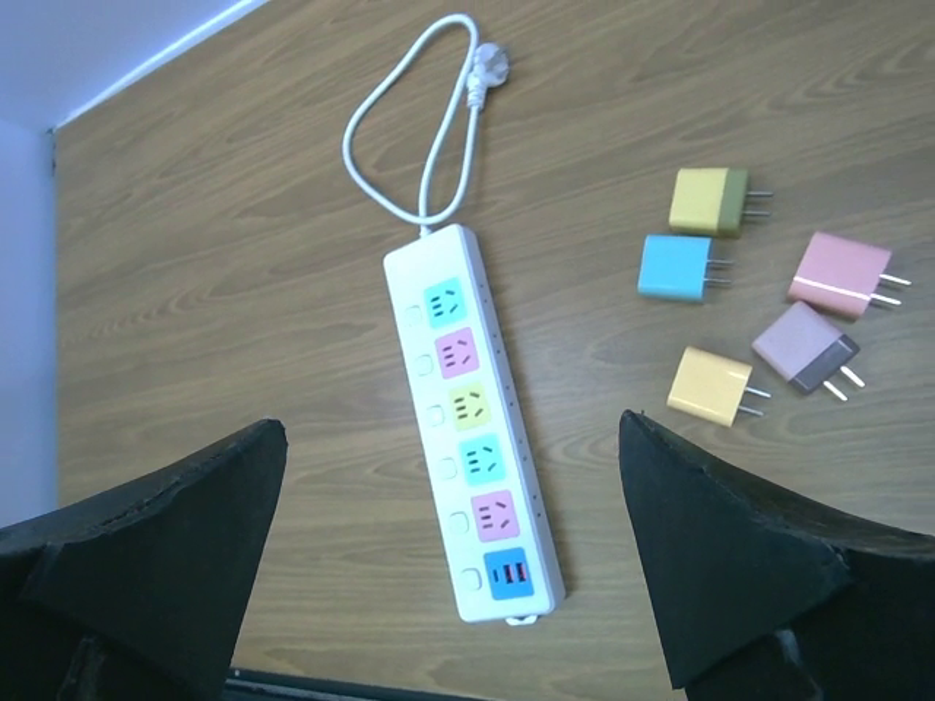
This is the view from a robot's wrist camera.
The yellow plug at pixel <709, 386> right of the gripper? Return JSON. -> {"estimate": true}
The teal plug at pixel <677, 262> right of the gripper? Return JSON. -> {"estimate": true}
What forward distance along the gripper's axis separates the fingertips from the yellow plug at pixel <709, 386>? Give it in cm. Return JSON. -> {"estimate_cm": 13.6}
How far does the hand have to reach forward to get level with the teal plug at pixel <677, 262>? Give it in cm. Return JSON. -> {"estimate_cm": 20.7}
